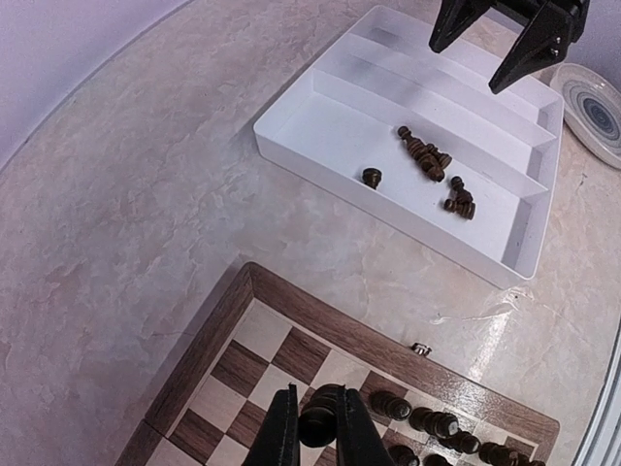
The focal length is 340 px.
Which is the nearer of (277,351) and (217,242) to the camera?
(277,351)

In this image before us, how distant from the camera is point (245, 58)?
0.371 meters

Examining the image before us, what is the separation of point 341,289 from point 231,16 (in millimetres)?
407

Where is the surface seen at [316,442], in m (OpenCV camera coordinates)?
(0.001, 0.046, 0.066)

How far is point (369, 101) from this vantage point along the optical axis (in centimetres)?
31.7

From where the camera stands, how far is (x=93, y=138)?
32.6 centimetres

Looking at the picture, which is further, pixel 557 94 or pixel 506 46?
pixel 506 46

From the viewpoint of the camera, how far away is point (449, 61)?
375mm

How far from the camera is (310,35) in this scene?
0.390m

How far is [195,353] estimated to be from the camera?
0.718 ft

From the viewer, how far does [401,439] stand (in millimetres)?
198

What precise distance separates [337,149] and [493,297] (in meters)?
0.195

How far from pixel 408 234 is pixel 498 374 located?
0.142 meters

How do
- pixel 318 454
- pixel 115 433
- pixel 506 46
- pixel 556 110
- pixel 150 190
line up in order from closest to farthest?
pixel 318 454, pixel 115 433, pixel 150 190, pixel 556 110, pixel 506 46

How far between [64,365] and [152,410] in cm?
11.0

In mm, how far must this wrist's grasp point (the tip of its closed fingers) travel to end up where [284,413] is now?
19

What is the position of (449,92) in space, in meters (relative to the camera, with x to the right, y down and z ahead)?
(0.154, -0.157, 0.339)

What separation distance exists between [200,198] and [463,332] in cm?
25.2

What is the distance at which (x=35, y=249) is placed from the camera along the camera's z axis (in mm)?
272

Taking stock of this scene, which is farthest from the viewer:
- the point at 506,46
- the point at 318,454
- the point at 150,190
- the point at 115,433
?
the point at 506,46

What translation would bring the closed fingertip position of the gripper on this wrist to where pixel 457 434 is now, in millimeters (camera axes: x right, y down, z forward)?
(92, 77, 85)

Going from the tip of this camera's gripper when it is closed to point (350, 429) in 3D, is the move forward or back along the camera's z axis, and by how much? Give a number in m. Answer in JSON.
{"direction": "back", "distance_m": 0.024}

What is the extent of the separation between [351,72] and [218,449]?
0.381m

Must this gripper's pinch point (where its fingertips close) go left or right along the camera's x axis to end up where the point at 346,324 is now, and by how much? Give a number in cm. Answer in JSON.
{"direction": "right", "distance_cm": 2.3}

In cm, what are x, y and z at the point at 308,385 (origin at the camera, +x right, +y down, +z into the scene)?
(-0.2, 10.1, 21.3)

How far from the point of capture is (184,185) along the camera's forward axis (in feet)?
0.985

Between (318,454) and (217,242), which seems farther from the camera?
(217,242)
